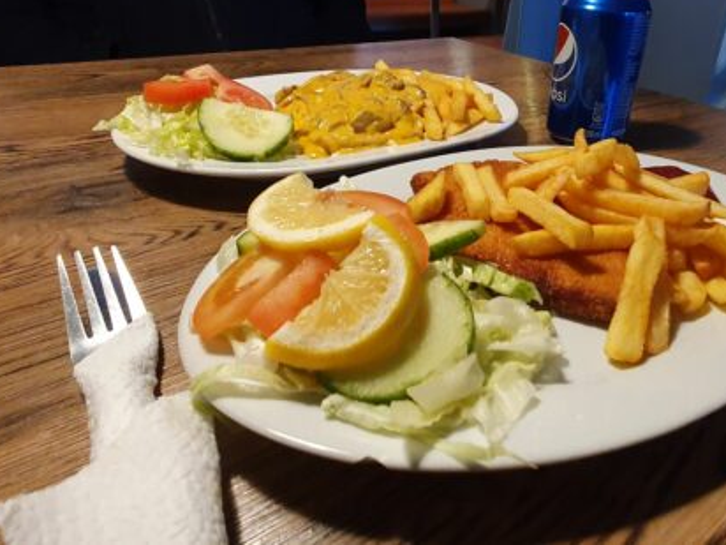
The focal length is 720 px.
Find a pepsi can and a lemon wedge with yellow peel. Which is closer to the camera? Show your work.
Pepsi can: at (598, 59), depth ≈ 53.2 cm
Lemon wedge with yellow peel: at (355, 307), depth ≈ 27.4 cm
Compare the depths: 27.4 < 53.2
Answer: lemon wedge with yellow peel
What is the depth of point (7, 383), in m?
0.307
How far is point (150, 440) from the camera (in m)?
0.255
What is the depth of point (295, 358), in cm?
26.2
